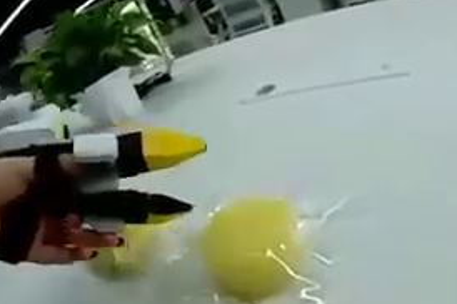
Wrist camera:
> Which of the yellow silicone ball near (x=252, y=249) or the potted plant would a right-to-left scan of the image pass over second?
the potted plant
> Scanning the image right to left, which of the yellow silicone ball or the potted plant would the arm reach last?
the potted plant
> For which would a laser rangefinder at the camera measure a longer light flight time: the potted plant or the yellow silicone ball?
the potted plant
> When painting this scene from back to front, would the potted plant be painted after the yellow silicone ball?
no
